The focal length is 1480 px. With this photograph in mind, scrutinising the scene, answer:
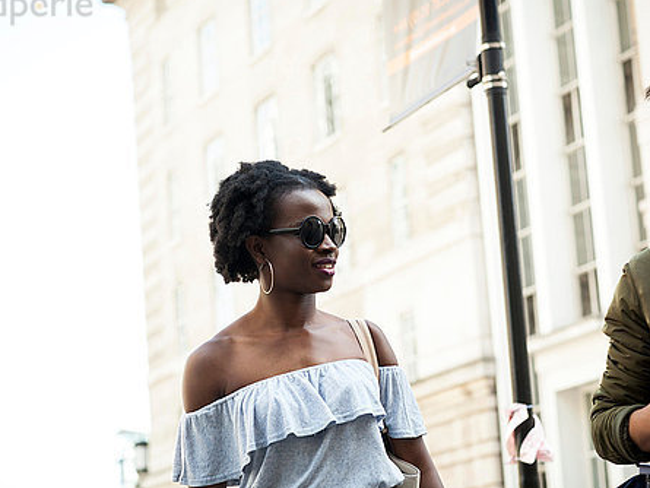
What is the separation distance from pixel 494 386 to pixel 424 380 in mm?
1896

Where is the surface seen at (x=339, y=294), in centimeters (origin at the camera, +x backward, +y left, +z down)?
(-2690, -27, 92)

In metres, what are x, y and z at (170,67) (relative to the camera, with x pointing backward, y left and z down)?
(-34.88, 3.66, -4.16)

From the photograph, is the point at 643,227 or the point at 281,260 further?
the point at 643,227

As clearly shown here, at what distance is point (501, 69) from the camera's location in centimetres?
917

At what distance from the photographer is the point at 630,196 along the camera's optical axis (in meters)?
19.0

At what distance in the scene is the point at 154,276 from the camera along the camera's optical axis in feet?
115

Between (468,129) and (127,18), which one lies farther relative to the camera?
(127,18)

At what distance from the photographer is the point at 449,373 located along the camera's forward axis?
2276 centimetres

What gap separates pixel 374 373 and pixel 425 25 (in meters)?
6.46

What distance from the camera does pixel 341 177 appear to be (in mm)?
26508

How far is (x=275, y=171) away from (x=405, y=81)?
255 inches

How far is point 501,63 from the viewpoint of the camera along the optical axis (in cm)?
921

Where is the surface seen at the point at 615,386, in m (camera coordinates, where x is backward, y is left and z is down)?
(-3.54, -0.70, 0.34)

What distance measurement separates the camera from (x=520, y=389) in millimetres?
8782

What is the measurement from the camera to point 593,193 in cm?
1921

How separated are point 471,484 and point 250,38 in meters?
12.4

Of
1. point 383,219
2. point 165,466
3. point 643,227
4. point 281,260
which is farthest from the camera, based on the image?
point 165,466

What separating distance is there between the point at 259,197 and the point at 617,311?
138cm

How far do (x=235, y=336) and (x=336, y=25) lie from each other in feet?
74.8

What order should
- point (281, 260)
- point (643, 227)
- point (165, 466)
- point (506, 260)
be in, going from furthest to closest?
point (165, 466)
point (643, 227)
point (506, 260)
point (281, 260)

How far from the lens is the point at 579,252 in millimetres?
20109
